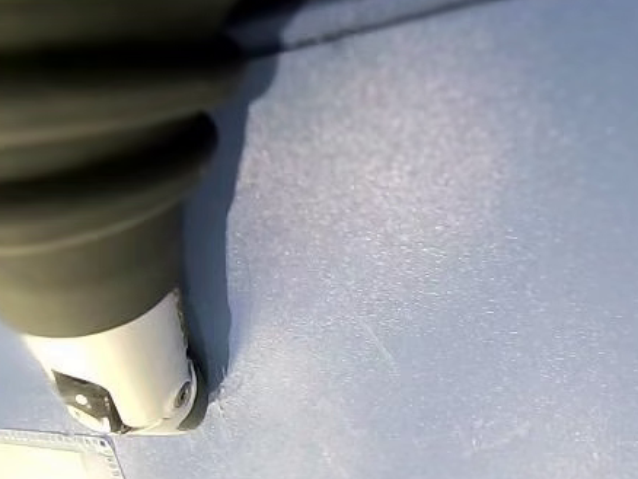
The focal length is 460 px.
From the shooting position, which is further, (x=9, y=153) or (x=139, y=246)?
(x=139, y=246)

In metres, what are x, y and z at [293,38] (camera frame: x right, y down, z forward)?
(-0.005, -0.039, 0.093)

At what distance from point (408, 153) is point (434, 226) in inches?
0.78

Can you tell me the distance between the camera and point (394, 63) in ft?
0.366

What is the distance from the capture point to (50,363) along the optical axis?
0.118 meters

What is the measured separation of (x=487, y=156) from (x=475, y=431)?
85 millimetres

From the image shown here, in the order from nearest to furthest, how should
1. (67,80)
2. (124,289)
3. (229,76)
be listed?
(67,80) → (229,76) → (124,289)

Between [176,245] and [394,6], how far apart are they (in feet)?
0.254

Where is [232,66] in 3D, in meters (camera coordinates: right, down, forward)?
(-0.016, -0.032, 0.086)

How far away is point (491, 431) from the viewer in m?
0.148

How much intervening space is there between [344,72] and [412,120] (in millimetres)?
20

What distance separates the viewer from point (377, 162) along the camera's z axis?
0.126 metres

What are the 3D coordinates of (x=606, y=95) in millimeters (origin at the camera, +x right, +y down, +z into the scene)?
(51, -26, 92)

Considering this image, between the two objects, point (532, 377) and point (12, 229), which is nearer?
point (12, 229)

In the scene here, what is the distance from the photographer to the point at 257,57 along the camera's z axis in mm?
93

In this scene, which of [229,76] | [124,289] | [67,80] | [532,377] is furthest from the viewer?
[532,377]

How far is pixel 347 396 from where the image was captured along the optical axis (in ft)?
0.481

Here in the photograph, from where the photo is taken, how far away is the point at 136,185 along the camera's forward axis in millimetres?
88

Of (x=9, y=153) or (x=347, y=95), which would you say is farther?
(x=347, y=95)

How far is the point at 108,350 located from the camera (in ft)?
0.380

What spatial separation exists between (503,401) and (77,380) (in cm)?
12.3

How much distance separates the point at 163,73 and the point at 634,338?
0.434ft

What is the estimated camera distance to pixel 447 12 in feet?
0.326
